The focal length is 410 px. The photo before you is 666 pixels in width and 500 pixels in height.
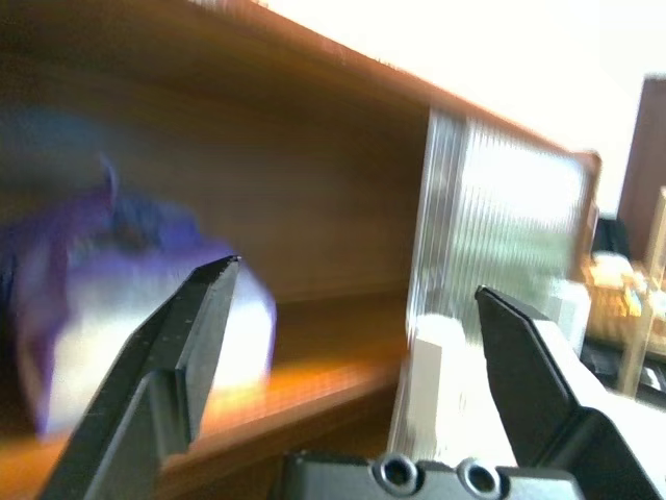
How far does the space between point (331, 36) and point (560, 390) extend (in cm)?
15.9

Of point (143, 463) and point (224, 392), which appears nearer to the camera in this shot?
point (143, 463)

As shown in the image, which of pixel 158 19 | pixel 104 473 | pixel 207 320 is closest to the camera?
pixel 104 473

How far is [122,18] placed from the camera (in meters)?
0.159

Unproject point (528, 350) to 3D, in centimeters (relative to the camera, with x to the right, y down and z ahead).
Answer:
(4.2, 2.1, 8.7)

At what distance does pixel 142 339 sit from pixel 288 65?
0.165 m

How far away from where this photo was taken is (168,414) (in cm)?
7.1

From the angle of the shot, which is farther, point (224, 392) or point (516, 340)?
point (224, 392)

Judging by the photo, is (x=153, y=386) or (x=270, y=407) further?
(x=270, y=407)

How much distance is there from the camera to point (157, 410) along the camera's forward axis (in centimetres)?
6.9

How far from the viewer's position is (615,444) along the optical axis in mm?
67

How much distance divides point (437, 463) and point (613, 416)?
0.106ft

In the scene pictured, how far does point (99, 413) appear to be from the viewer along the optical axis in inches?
2.44

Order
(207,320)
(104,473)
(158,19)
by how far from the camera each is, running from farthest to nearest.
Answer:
(158,19) > (207,320) > (104,473)

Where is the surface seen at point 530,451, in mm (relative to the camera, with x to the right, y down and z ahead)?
(41, 41, 84)

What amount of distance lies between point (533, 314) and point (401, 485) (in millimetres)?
53

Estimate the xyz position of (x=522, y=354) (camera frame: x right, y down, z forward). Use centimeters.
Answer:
(4.2, 2.3, 8.9)

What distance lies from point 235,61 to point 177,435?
183 mm

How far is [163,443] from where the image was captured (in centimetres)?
7.2

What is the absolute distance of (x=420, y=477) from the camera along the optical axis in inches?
2.44

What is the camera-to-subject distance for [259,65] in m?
0.205

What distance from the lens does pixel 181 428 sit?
0.074 metres

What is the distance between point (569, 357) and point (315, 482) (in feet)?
0.186
